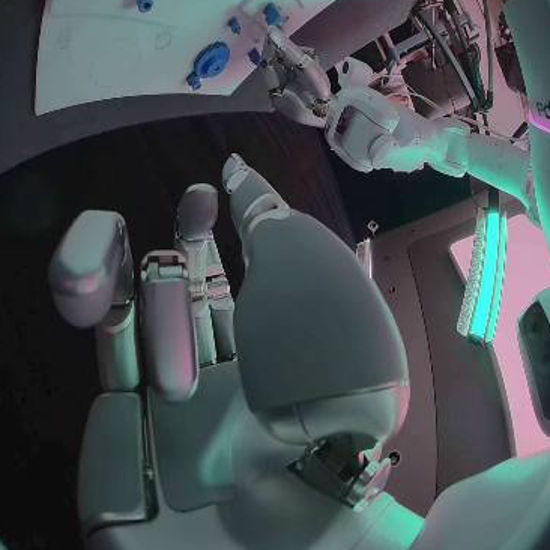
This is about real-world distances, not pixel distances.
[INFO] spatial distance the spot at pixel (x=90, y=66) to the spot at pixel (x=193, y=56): 0.15 m
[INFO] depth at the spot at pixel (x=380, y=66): 1.21 m
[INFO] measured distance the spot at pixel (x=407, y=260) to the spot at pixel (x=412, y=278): 0.26 m
